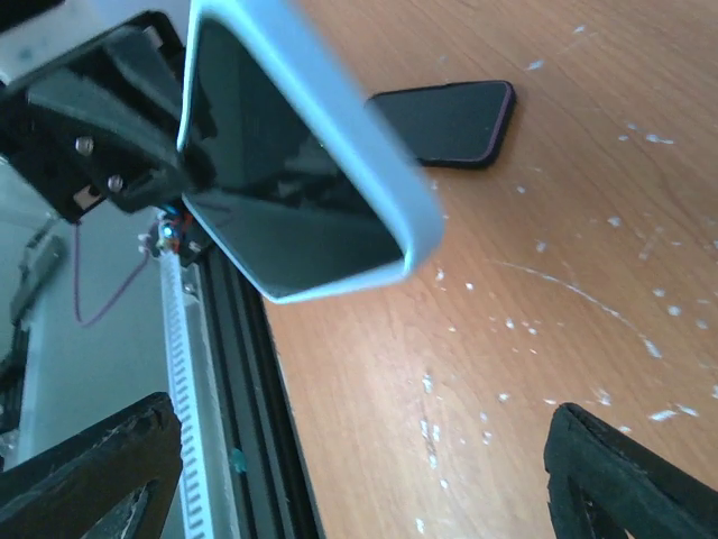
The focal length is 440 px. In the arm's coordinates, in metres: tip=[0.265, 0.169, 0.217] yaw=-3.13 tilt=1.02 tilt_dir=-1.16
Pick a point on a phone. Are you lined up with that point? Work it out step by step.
Phone: at (450, 124)
Where the gripper would land if lowered vertically: (560, 444)
Gap right in the picture ≈ -0.039 m
Gap up in the picture ≈ 0.245 m
Picture right, in the arm's axes = (cos(yaw), sin(yaw)) = (cos(-3.13), sin(-3.13)) = (-1.000, -0.012)
Picture up, in the arm's axes = (-sin(yaw), cos(yaw)) = (0.012, -1.000)
Move = gap right × picture right + gap up × picture up = -0.039 × (-1.000, -0.012) + 0.245 × (0.012, -1.000) = (0.042, -0.245) m
Goal = tip + move = (0.265, 0.169) + (0.042, -0.245) = (0.307, -0.076) m
Distance to move = √(0.042² + (-0.245)²) = 0.249 m
Lined up (within 0.02 m)? 0.249 ≥ 0.02, so no
